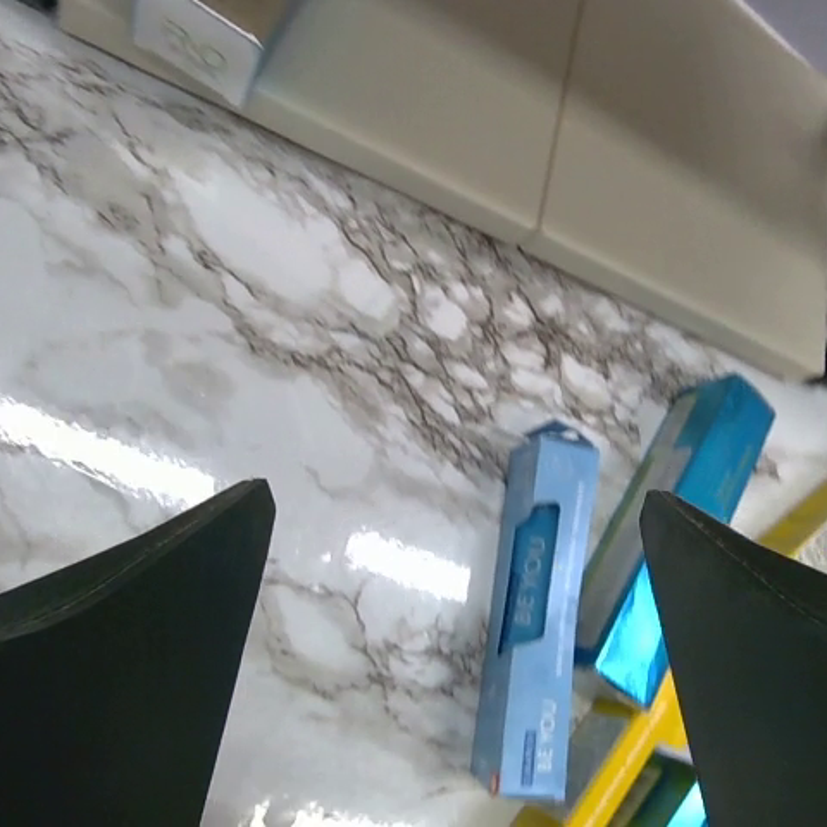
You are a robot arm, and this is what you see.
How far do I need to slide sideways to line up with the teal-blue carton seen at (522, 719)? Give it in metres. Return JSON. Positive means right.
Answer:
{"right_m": 0.025}
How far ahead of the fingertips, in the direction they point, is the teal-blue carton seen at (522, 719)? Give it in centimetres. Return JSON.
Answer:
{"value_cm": 0.6}
